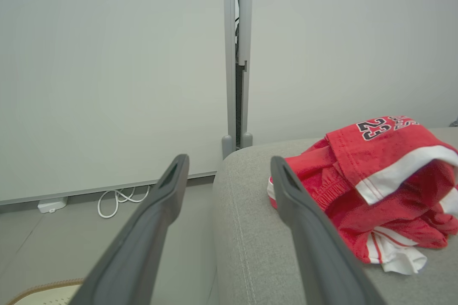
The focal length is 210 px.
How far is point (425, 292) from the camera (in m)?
0.208
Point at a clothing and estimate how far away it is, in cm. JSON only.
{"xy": [378, 186], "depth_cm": 22.0}
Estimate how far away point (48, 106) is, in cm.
60.7
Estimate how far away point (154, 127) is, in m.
0.711
